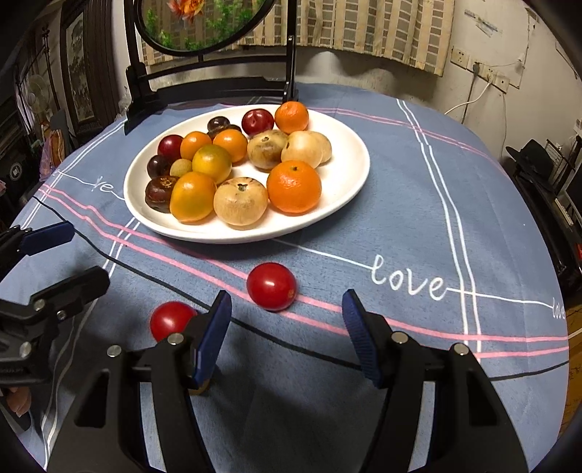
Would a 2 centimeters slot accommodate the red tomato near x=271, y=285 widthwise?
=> no
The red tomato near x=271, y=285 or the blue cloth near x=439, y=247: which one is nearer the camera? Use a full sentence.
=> For the red tomato near x=271, y=285 versus the blue cloth near x=439, y=247, closer to the camera is the red tomato.
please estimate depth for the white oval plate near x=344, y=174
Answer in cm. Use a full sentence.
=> Looking through the camera, the white oval plate near x=344, y=174 is about 20.6 centimeters away.
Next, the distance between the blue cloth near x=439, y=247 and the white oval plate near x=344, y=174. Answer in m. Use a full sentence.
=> The vector from the blue cloth near x=439, y=247 to the white oval plate near x=344, y=174 has a length of 0.112 meters.
